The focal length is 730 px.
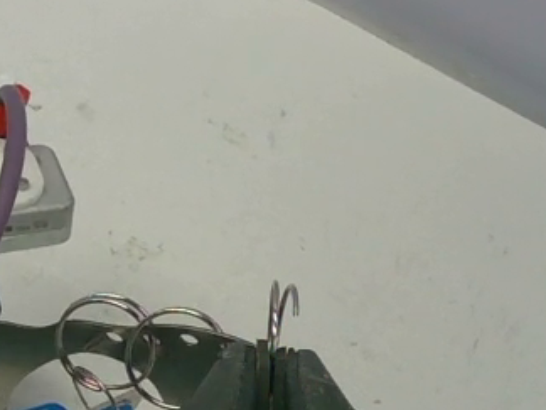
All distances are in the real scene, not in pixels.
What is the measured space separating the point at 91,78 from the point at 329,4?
278 mm

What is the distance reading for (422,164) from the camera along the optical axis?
26.08 inches

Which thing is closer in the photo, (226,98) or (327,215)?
(327,215)

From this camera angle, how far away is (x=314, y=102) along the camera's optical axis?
2.218ft

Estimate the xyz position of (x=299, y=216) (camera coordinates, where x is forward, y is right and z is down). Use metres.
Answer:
(0.592, 0.021, 0.010)

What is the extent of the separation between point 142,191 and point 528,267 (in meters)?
0.329

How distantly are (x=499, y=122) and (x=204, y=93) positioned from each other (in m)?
0.293

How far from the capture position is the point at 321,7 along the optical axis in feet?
2.484

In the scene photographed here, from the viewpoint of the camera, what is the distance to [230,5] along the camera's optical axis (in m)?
0.726

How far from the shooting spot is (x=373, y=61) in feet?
2.392

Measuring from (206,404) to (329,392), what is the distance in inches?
0.73

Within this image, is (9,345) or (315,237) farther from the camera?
(315,237)

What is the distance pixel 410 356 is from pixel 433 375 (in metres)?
0.022

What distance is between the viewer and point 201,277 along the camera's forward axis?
21.04 inches

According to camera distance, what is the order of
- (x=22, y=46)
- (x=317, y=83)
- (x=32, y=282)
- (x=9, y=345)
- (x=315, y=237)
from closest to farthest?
(x=9, y=345), (x=32, y=282), (x=315, y=237), (x=22, y=46), (x=317, y=83)

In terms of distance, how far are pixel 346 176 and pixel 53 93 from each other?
251 millimetres

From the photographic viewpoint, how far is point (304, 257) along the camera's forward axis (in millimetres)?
569

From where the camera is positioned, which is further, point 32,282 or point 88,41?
point 88,41

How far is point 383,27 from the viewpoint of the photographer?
2.540 ft

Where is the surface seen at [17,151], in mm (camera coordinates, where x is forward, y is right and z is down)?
(298, -103, -21)

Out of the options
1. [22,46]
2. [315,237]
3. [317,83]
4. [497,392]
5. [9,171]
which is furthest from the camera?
[317,83]

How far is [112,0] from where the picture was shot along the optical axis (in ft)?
2.259

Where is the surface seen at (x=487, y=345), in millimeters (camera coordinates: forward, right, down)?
(561, 168, 109)
